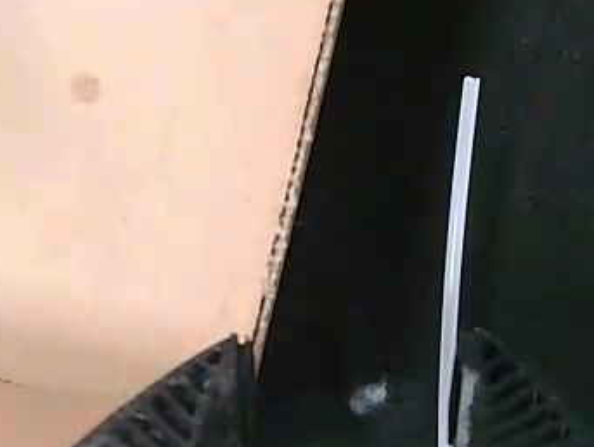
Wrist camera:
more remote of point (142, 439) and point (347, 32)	point (347, 32)
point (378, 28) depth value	0.178 m
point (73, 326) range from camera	0.178 m
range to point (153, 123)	0.180 m
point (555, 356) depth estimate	0.172 m
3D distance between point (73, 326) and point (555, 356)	0.108 m
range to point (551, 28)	0.176 m
